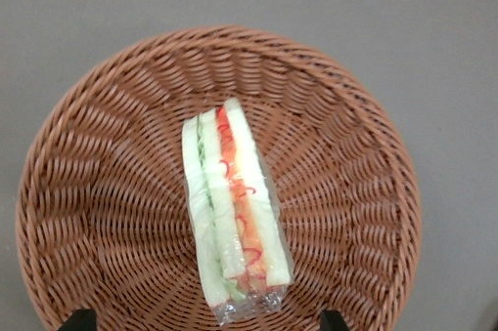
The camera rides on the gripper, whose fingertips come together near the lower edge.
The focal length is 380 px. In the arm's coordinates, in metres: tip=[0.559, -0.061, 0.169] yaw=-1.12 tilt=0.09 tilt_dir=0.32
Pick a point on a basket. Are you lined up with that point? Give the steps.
Basket: pixel (105, 236)
Spot straight below the gripper: (215, 290)
Offset right in the picture ≈ -0.098 m
Offset up in the picture ≈ 0.007 m
Picture right, in the arm's axes = (cos(yaw), sin(yaw)) = (cos(-1.12), sin(-1.12)) = (0.436, -0.900)
Picture up, in the arm's axes = (-sin(yaw), cos(yaw)) = (0.900, 0.436)
Move = offset right × picture right + offset up × picture up = -0.098 × (0.436, -0.900) + 0.007 × (0.900, 0.436) = (-0.036, 0.091) m
New position = tip + move = (0.559, -0.061) + (-0.036, 0.091) = (0.523, 0.030) m
Distance to move = √((-0.036)² + 0.091²) = 0.098 m
Lined up (within 0.02 m)? 0.098 ≥ 0.02, so no
